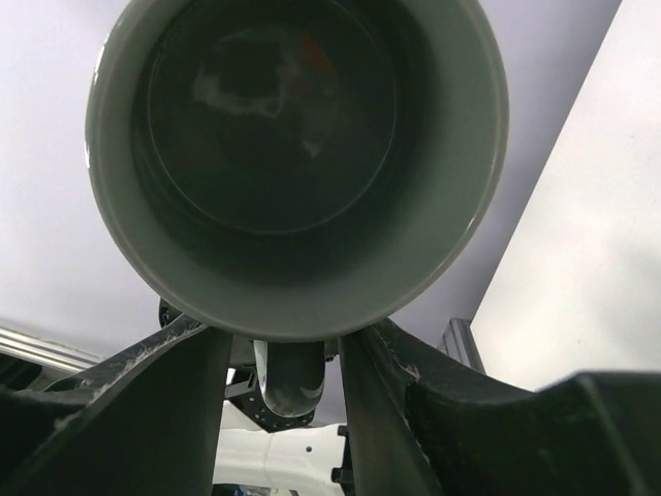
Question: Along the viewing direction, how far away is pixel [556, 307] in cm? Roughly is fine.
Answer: Around 44 cm.

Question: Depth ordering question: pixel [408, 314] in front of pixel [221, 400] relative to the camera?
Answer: No.

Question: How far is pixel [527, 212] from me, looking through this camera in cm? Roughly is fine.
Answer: Around 57 cm.

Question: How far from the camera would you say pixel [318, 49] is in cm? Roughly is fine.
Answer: Around 13 cm.

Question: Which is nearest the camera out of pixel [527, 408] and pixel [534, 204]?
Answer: Pixel [527, 408].

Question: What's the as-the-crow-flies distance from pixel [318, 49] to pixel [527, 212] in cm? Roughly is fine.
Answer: Around 51 cm.

